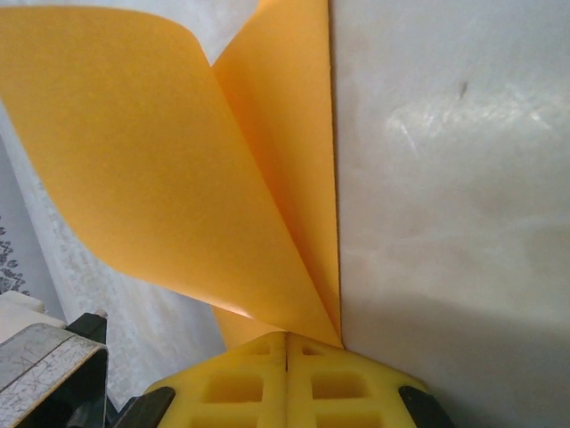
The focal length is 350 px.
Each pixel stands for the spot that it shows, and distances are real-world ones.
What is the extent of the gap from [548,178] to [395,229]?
2.3 centimetres

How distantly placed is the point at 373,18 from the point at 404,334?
5.4 centimetres

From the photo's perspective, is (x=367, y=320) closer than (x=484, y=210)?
No

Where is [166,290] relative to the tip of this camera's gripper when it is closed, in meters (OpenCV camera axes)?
(-0.055, -0.002, 0.066)

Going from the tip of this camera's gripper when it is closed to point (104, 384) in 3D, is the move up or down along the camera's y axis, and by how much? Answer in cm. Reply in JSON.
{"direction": "down", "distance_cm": 1.8}

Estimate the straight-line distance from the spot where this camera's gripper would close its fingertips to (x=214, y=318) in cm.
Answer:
4.5

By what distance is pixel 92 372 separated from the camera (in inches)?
3.91

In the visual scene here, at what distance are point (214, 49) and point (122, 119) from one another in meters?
0.03

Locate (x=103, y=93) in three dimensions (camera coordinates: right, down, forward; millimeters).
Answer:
(-34, -24, 66)

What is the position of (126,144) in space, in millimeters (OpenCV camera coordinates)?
(-31, -15, 69)

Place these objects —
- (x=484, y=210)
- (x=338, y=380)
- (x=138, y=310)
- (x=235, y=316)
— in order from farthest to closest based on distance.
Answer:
(x=138, y=310), (x=235, y=316), (x=338, y=380), (x=484, y=210)

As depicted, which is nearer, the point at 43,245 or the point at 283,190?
the point at 283,190

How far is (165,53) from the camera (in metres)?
0.07

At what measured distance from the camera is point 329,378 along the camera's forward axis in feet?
0.23

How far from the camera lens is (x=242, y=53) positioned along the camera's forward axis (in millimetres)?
73

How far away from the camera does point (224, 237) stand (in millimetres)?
75

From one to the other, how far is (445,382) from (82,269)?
0.34 metres

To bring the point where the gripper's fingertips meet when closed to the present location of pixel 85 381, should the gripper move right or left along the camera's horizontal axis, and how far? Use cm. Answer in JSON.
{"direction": "left", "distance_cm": 5.7}

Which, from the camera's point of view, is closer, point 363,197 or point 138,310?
point 363,197

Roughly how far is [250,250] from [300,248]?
0.01 meters

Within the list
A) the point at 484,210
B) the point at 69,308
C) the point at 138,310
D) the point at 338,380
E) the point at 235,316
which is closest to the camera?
the point at 484,210

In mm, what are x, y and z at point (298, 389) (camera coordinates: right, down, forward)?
(2, 31, 63)

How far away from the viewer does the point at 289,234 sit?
7.8 cm

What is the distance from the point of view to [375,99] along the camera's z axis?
0.06 meters

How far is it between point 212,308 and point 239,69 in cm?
8.3

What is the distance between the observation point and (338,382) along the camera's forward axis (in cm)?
7.1

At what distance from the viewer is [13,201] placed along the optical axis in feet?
1.89
